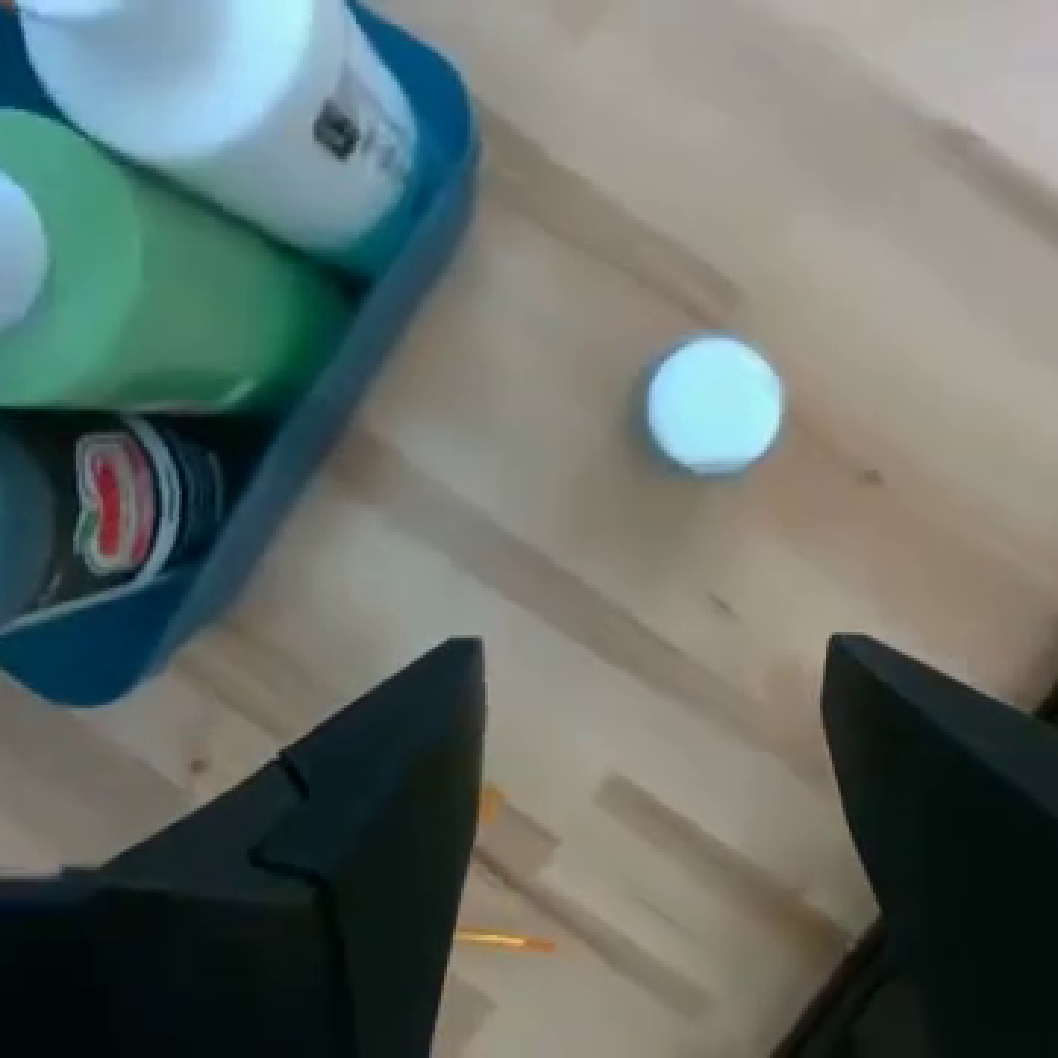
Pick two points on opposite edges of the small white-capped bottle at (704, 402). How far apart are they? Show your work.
True size ≈ 2.8 cm
Opposite edges: (664, 357), (756, 460)
Size in pixels = sqrt((756 - 664)^2 + (460 - 357)^2) = 138 px
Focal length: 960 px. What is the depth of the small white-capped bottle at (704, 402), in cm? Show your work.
Distance from the camera = focal length * true size / size in pixels = 960 * 2.8 / 138 = 19.5 cm
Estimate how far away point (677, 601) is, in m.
0.297
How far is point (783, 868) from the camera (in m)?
0.302
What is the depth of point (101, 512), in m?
0.193
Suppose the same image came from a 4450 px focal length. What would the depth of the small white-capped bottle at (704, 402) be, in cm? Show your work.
Distance from the camera = focal length * true size / size in pixels = 4450 * 2.8 / 138 = 90.3 cm
